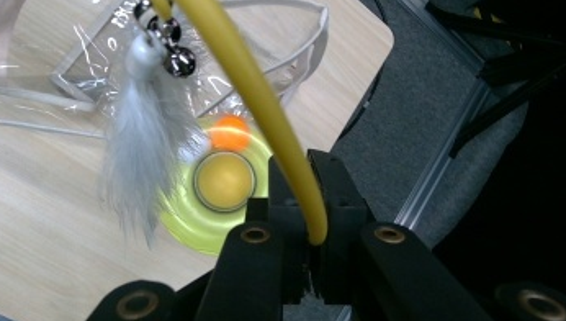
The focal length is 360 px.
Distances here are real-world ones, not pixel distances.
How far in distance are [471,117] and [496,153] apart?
194mm

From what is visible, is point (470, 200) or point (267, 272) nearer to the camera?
point (267, 272)

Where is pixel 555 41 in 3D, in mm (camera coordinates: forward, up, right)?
(1141, 375, 860)

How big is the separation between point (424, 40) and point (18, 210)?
54.57 inches

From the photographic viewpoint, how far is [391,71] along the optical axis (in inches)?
52.25

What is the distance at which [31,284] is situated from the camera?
0.40m

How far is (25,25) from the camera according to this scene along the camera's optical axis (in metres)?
0.40

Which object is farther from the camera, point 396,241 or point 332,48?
point 332,48

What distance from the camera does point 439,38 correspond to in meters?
1.39

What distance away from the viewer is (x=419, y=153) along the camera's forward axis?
1364mm

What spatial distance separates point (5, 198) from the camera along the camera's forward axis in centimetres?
39.3

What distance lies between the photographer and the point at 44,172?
406mm

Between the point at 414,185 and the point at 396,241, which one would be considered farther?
the point at 414,185

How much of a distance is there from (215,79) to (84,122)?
0.17m

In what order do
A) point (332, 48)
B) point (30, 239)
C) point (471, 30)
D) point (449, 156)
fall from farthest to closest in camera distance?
1. point (449, 156)
2. point (471, 30)
3. point (332, 48)
4. point (30, 239)

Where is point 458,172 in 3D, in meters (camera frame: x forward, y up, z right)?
(1.421, -0.048, 0.692)

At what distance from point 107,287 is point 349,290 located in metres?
0.43

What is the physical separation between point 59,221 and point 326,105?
0.38 m

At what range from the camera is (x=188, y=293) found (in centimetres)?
6.5

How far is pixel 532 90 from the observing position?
1223mm

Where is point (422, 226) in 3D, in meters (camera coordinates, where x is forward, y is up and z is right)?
(1.371, -0.252, 0.531)

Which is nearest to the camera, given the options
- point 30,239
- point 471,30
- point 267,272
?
point 267,272

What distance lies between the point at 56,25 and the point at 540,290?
0.50 metres
